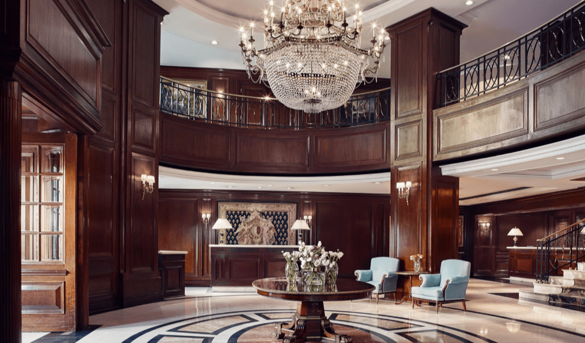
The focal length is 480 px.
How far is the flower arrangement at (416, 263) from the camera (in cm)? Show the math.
Edges: (417, 254), (417, 272)
Real span ≈ 34.7 cm
Span in the image = 272 - 254 = 18 px
Distance = focal length × real span / span in the image = 480 × 34.7 / 18 = 925.3 cm
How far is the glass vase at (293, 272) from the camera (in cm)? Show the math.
Edges: (287, 263), (287, 280)
Real span ≈ 22.5 cm
Span in the image = 280 - 263 = 17 px
Distance = focal length × real span / span in the image = 480 × 22.5 / 17 = 635.3 cm
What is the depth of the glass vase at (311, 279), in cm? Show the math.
Edges: (301, 280), (325, 280)
Real span ≈ 29.9 cm
Span in the image = 325 - 301 = 24 px
Distance = focal length × real span / span in the image = 480 × 29.9 / 24 = 598.0 cm
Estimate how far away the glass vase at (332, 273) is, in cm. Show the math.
Edges: (334, 262), (334, 283)
Real span ≈ 26.6 cm
Span in the image = 283 - 262 = 21 px
Distance = focal length × real span / span in the image = 480 × 26.6 / 21 = 608.0 cm
